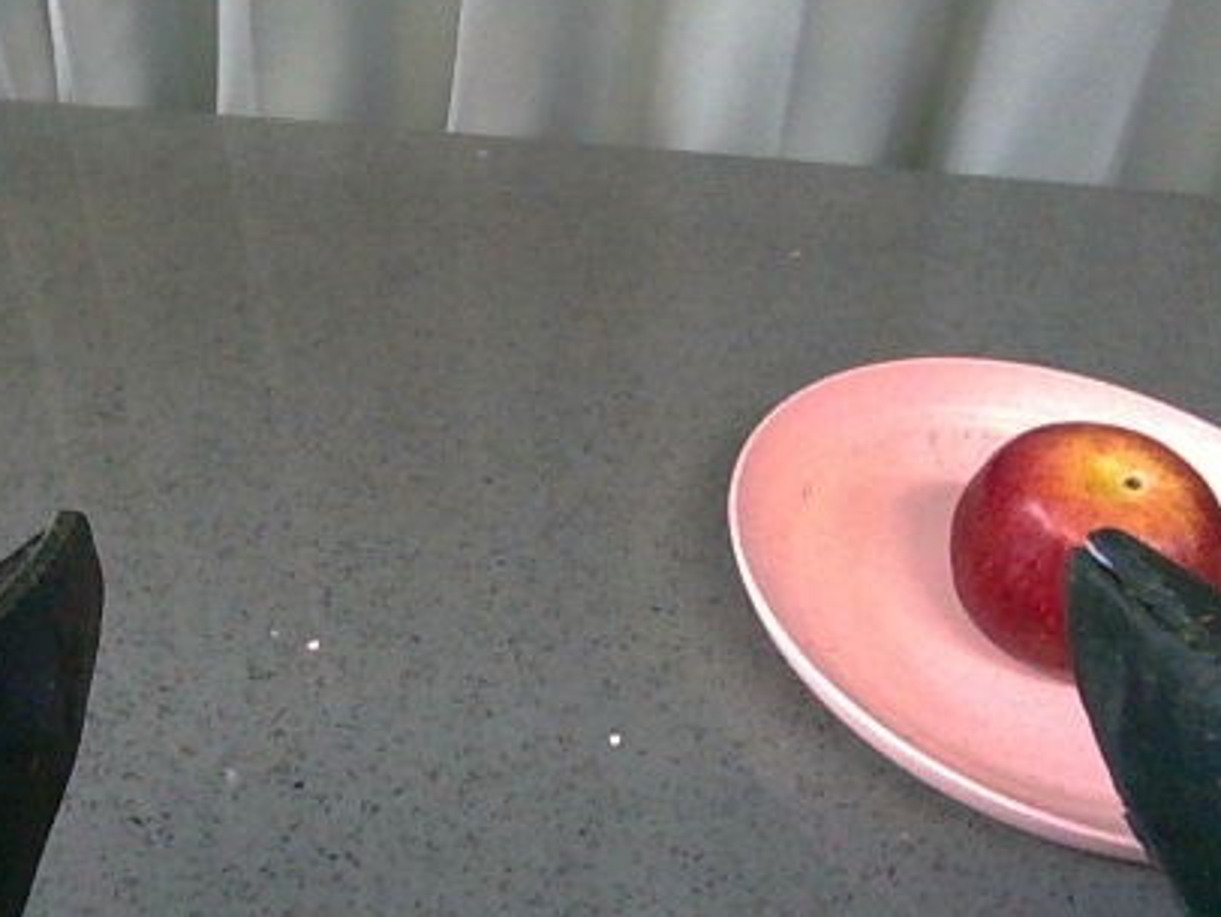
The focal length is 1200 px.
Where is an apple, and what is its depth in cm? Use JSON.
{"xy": [1066, 515], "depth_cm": 36.5}
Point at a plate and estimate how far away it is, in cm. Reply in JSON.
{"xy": [855, 536], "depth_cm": 44.5}
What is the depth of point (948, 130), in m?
0.735
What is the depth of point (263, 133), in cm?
77.4
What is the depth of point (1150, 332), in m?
0.574
